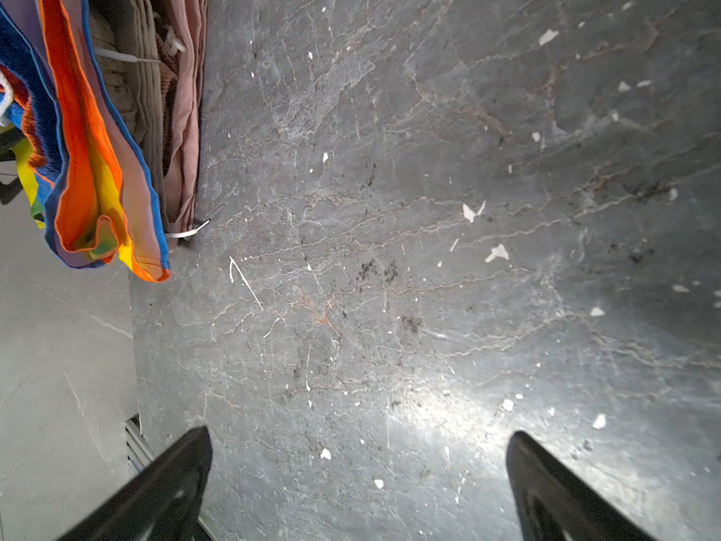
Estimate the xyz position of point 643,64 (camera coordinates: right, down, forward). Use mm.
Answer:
(107, -73, 113)

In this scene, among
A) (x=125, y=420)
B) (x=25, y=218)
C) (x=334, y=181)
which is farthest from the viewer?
(x=125, y=420)

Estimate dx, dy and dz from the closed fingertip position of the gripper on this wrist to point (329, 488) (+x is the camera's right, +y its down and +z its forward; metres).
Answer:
(-0.025, 0.117, 0.154)

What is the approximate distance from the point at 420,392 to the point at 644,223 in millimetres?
134

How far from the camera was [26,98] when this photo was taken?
244mm

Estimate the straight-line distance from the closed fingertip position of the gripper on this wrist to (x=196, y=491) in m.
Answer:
0.05

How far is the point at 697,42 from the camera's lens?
0.10 meters

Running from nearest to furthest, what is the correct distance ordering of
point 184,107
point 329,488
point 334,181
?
point 334,181, point 329,488, point 184,107

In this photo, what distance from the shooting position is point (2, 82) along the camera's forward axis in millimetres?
243

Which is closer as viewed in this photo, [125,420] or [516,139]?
[516,139]

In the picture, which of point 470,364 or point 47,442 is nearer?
point 470,364

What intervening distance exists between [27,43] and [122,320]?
1.652ft

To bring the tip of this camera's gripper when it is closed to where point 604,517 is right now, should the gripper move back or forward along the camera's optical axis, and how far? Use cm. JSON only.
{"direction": "back", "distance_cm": 3.1}

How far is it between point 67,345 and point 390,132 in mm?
668

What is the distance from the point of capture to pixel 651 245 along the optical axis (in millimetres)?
116

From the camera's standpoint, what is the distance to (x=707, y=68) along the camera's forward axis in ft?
0.34

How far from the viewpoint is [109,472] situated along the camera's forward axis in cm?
60.4

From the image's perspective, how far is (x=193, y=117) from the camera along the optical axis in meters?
0.32

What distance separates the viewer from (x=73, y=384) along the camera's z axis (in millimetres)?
549

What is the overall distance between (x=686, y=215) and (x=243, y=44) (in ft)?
1.05

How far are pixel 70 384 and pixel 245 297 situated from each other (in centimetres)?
50.1

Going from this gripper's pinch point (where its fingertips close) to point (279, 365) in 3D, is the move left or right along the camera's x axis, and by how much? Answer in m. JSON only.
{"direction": "left", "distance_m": 0.074}

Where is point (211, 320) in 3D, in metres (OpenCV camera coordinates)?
(-0.174, 0.054, 0.354)

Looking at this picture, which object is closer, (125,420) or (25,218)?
(25,218)

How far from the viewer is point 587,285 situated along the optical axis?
0.13 metres

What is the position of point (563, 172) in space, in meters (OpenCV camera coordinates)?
(0.089, -0.040, 0.132)

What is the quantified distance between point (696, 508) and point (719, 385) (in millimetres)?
47
